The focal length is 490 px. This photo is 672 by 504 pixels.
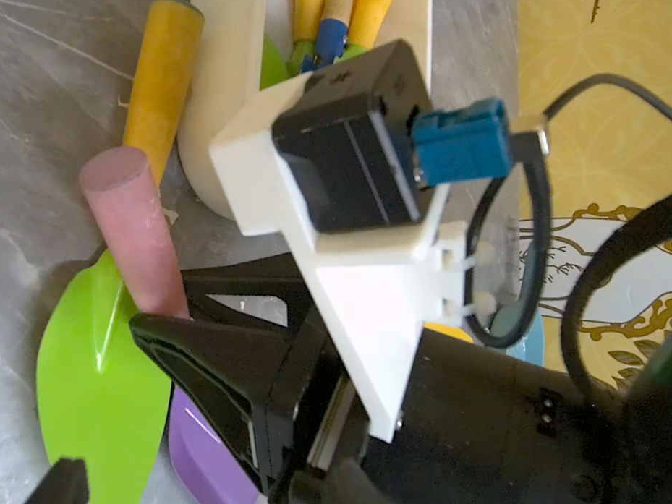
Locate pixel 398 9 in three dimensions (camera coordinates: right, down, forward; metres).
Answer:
(0.039, -0.154, 0.342)

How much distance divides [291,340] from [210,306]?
0.194 feet

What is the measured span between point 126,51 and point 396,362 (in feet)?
0.562

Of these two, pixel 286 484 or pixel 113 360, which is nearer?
pixel 286 484

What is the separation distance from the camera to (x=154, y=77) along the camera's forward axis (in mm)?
197

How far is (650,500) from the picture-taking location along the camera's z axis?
0.487ft

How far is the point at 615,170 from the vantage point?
29.81 inches

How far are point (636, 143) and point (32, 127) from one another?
2.503 feet

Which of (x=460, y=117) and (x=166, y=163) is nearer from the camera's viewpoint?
(x=460, y=117)

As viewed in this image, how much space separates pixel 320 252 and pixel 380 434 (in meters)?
0.059

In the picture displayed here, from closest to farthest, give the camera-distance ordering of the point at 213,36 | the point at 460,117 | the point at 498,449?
the point at 460,117, the point at 498,449, the point at 213,36

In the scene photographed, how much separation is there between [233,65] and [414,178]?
0.113 m

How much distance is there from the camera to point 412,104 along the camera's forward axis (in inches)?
4.78

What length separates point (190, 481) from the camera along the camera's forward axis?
0.773 feet

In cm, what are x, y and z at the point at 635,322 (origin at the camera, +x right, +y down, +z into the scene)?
(34.4, 7.6, 72.9)

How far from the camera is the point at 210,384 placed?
178mm

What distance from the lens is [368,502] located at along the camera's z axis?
89 millimetres

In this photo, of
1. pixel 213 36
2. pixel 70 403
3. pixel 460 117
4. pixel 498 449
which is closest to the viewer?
pixel 460 117

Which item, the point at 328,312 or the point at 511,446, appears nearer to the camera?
the point at 328,312

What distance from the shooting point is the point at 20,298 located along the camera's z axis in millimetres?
166

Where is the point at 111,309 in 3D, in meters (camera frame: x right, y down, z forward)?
(-0.098, 0.024, 0.198)

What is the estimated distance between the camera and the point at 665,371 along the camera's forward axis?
137 mm

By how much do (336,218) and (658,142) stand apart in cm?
73.8
